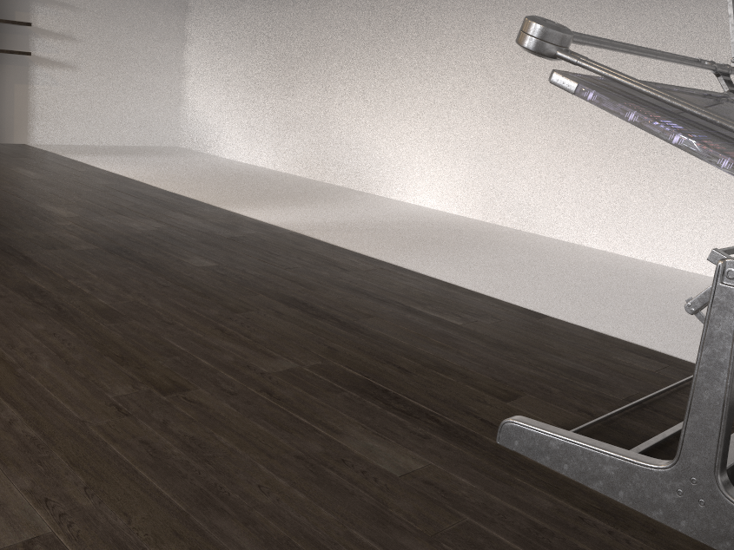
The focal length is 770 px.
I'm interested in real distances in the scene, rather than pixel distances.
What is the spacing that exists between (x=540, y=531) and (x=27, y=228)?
3.05 metres

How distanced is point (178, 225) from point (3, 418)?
2372mm

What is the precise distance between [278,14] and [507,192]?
2916 mm

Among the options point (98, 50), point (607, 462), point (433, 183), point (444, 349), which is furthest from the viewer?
point (98, 50)

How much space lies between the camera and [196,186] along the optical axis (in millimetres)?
5531

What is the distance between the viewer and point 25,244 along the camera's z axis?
346cm

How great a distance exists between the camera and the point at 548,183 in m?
4.81

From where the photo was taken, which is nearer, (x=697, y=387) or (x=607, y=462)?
(x=697, y=387)

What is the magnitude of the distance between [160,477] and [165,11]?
689 cm

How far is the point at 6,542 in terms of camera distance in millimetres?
1406

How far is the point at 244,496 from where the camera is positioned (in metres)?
1.61

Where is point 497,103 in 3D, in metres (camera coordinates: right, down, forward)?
(0.87, -1.14, 5.03)

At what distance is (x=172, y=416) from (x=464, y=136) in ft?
12.3

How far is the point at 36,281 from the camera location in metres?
2.93

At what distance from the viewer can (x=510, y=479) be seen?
5.79 feet

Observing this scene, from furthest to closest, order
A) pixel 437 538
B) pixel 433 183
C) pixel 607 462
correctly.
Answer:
1. pixel 433 183
2. pixel 607 462
3. pixel 437 538

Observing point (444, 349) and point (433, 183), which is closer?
point (444, 349)

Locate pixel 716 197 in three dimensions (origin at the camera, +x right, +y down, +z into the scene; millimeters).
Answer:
(1876, -416, 4047)

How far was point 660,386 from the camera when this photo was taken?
2.42 m

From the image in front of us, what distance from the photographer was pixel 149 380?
2.13 metres

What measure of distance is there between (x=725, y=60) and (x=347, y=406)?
3059 millimetres

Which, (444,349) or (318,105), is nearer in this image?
(444,349)

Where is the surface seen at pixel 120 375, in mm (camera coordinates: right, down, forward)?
(-671, 271, 2149)
